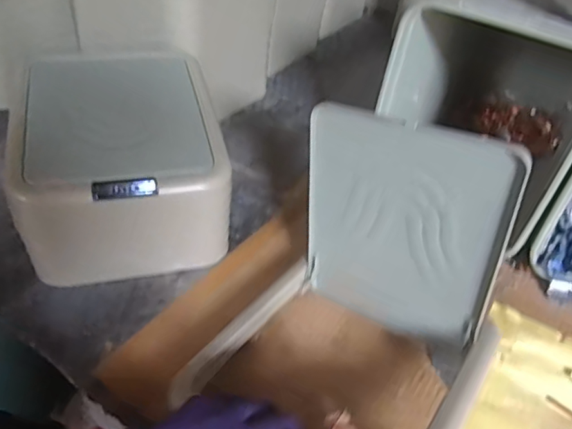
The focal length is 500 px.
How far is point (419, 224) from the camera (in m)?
0.428
